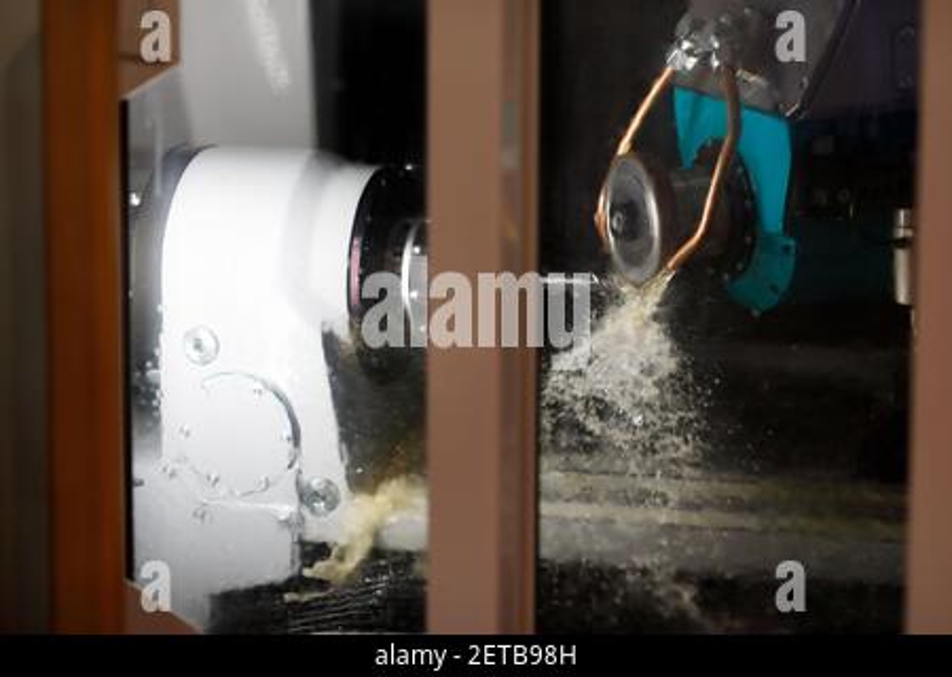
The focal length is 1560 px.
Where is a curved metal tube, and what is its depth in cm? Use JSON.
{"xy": [718, 172], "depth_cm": 118.9}
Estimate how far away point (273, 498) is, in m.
1.258
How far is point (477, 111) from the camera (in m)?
1.188
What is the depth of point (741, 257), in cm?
118.9
